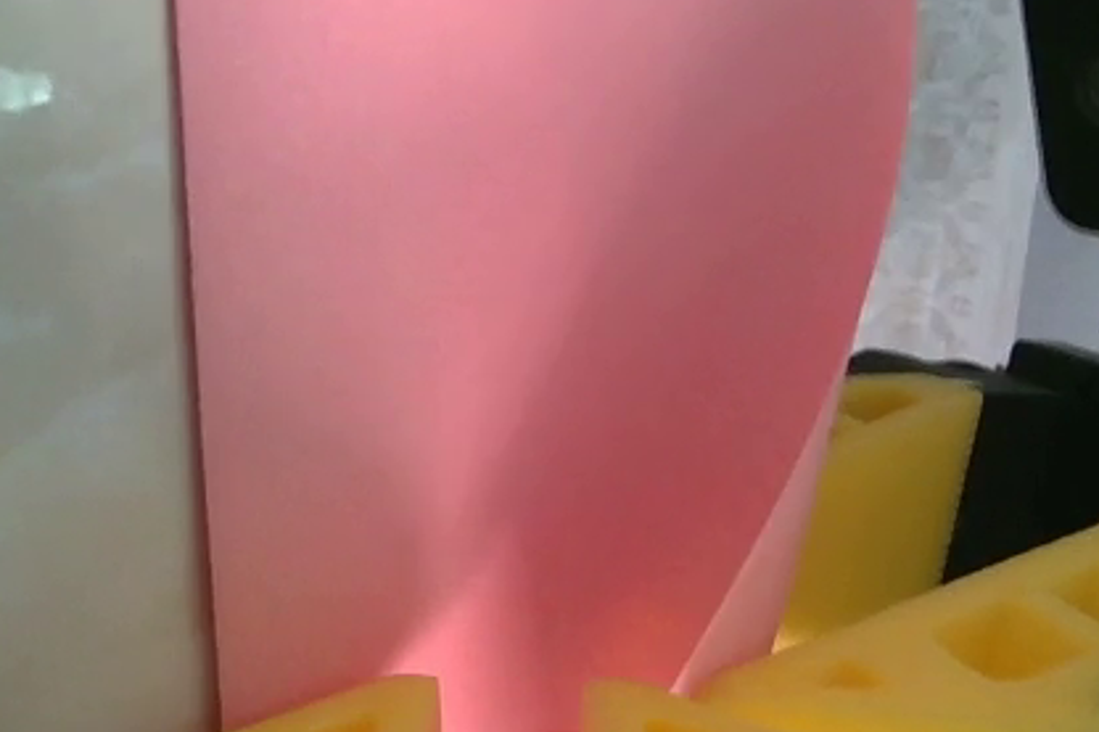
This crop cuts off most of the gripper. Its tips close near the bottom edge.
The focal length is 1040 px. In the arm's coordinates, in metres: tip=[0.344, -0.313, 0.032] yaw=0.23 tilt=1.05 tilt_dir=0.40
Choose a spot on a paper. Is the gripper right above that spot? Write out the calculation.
Paper: at (521, 233)
Spot straight below the gripper: (422, 692)
Offset right in the image ≈ 0.018 m
Offset up in the image ≈ 0.041 m
Image right, in the arm's axes = (cos(yaw), sin(yaw)) = (cos(0.23), sin(0.23)) = (0.974, 0.228)
Image up, in the arm's axes = (-sin(yaw), cos(yaw)) = (-0.228, 0.974)
Move = offset right * image right + offset up * image up = 0.018 * (0.974, 0.228) + 0.041 * (-0.228, 0.974) = (0.008, 0.044) m
Goal = tip + move = (0.344, -0.313) + (0.008, 0.044) = (0.352, -0.269) m
Distance to move = sqrt(0.008^2 + 0.044^2) = 0.045 m
Lined up (within 0.02 m)? 0.045 >= 0.02, so no
